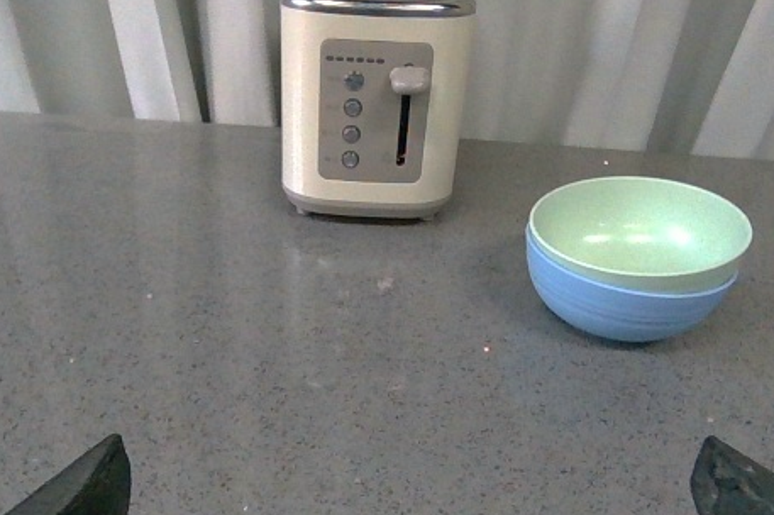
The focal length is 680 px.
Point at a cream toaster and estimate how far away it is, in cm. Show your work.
Location: (378, 36)
Opposite edges: (283, 87), (462, 94)
Span in pixels = sqrt((462 - 283)**2 + (94 - 87)**2) = 179 px
Physical span ~ 14.1 cm
Depth = focal length * physical span / span in pixels = 680 * 14.1 / 179 = 53.6 cm
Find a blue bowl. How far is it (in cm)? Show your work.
Location: (603, 309)
Opposite edges: (531, 274), (709, 314)
Span in pixels = sqrt((709 - 531)**2 + (314 - 274)**2) = 182 px
Physical span ~ 11.0 cm
Depth = focal length * physical span / span in pixels = 680 * 11.0 / 182 = 41.1 cm
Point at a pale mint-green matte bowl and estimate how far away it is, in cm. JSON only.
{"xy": [659, 236], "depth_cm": 49.7}
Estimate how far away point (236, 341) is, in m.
0.438
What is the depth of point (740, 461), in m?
0.092
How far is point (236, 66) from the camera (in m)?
0.765
